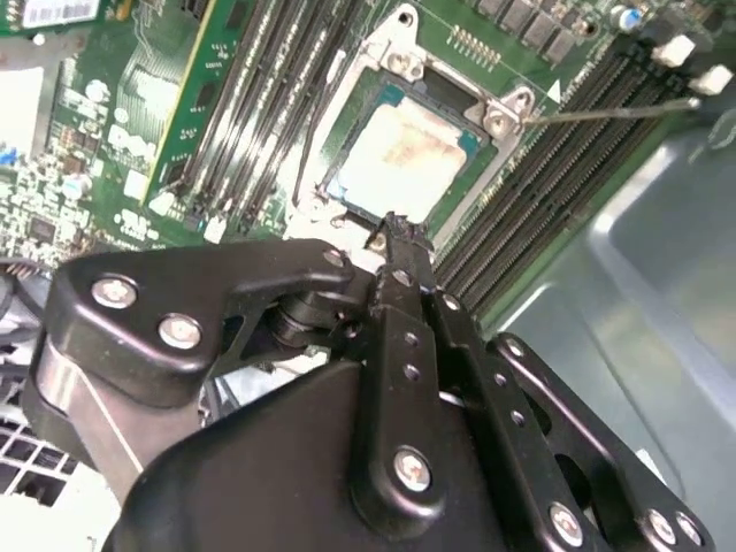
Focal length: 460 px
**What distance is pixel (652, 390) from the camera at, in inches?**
Roughly 6.0 in

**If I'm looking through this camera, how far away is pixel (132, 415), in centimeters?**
Roughly 6.3 cm

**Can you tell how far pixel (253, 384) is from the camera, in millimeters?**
Roughly 285 mm

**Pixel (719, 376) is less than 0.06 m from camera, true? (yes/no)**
No

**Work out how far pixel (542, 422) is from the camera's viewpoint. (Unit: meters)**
Roughly 0.105 m

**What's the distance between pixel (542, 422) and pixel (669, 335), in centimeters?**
Roughly 8.2 cm

